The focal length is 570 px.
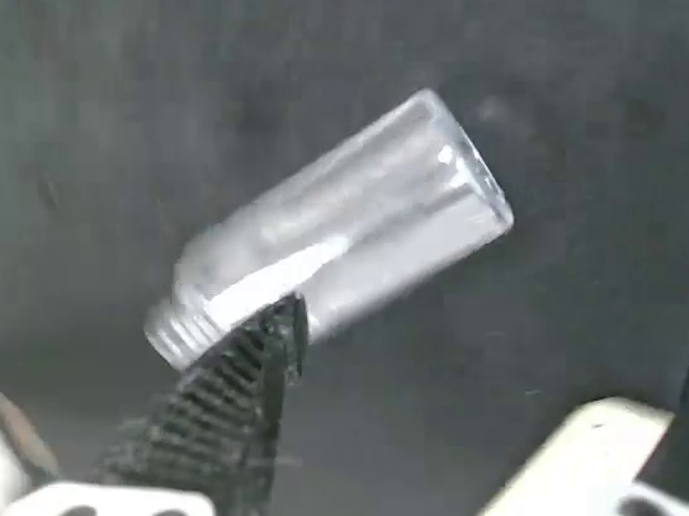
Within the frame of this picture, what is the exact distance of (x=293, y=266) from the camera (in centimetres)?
18.3

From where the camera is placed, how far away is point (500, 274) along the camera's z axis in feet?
0.603

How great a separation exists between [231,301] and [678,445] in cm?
13.8

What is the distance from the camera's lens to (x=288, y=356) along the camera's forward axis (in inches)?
4.73

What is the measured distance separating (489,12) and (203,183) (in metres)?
0.094

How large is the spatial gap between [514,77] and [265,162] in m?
0.074

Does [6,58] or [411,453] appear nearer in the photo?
[6,58]

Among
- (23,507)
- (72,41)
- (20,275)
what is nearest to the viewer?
(23,507)

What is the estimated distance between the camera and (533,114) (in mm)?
160

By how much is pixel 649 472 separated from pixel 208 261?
0.139 metres

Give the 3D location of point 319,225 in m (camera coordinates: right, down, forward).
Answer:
(-0.008, -0.010, 0.175)

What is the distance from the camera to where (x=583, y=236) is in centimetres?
17.7

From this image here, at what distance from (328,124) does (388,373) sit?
0.297 ft

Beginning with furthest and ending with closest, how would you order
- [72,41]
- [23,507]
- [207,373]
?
[72,41], [207,373], [23,507]

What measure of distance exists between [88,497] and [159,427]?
0.016 metres

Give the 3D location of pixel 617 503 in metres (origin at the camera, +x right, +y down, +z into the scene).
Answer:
(0.034, 0.031, 0.072)

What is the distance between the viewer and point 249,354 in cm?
11.1

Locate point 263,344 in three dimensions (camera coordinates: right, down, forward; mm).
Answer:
(-16, 17, 114)

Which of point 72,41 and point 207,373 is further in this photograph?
point 72,41

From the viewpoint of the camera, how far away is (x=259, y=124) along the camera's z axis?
165mm

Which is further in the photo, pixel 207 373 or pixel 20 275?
pixel 20 275

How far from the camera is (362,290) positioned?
0.185 meters

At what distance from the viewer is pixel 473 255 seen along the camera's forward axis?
18.1cm
